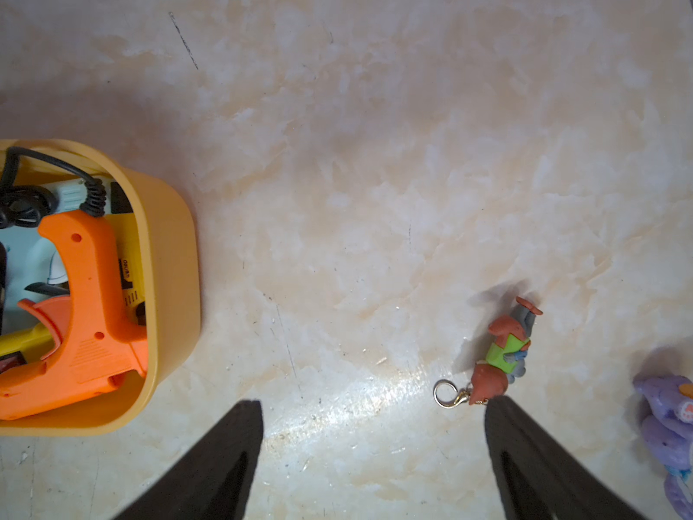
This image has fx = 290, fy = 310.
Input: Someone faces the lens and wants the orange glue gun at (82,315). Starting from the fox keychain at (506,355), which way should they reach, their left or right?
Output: Right
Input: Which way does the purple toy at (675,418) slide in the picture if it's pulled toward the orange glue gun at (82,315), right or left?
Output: Left
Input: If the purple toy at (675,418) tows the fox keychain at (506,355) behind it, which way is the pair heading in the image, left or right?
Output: Right
